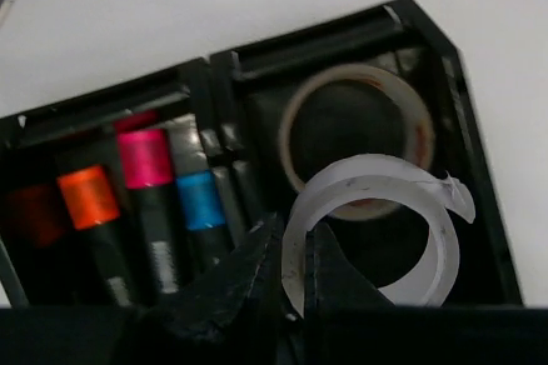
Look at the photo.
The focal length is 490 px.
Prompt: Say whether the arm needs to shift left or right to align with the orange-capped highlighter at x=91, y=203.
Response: left

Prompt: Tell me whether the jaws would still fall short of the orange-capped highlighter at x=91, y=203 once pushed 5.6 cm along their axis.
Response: yes

